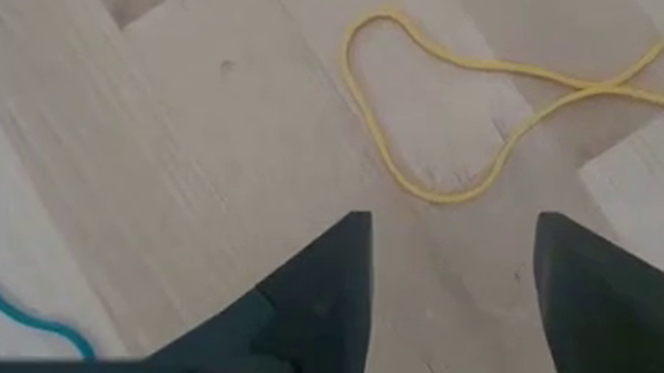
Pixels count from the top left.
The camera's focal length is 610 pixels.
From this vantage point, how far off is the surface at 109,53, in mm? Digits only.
197
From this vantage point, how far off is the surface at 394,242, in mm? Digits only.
184
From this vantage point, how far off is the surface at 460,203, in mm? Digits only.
182
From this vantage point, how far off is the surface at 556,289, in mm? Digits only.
94
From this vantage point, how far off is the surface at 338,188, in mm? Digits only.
186
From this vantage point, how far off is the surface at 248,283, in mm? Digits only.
187
